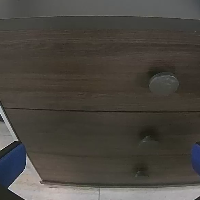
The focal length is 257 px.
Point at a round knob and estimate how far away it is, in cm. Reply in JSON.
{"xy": [163, 83], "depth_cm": 39.3}
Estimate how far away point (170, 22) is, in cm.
31.8
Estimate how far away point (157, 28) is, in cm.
32.5
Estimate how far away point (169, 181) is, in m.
0.706
